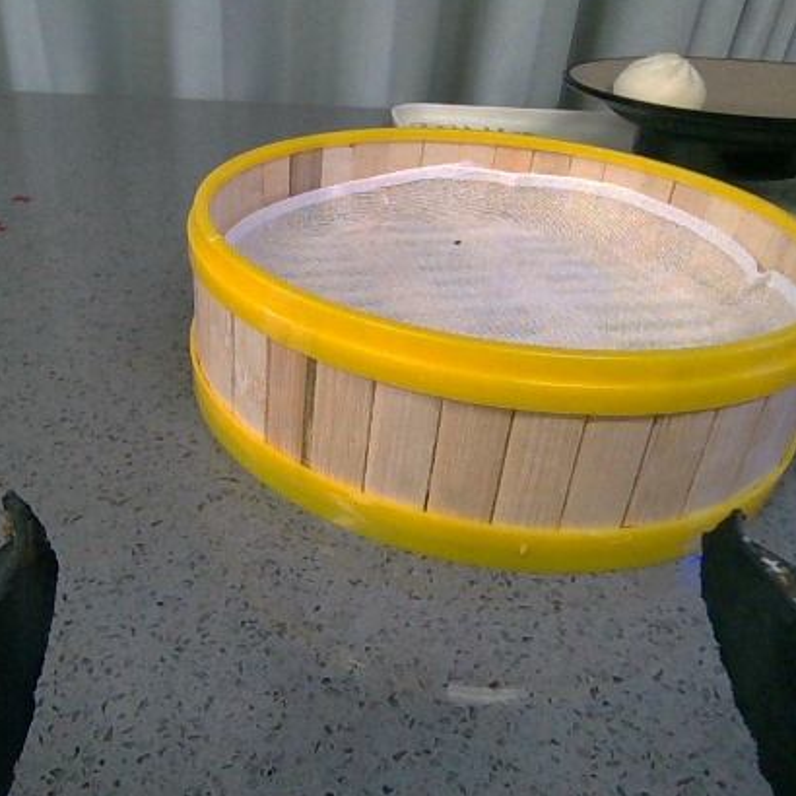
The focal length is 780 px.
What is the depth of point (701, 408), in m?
0.19
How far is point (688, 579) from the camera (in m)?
0.21
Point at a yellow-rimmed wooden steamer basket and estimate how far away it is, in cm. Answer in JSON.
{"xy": [451, 447], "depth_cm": 19.4}
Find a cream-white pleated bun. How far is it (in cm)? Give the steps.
Pixel: (663, 78)
Edges: (624, 71), (706, 85)
Size in the image = sqrt((706 - 624)**2 + (85 - 71)**2) = 83 px
True size ~ 5.0 cm
Distance = focal length * true size / size in the image = 780 * 5.0 / 83 = 47.0 cm
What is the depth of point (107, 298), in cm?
34.4
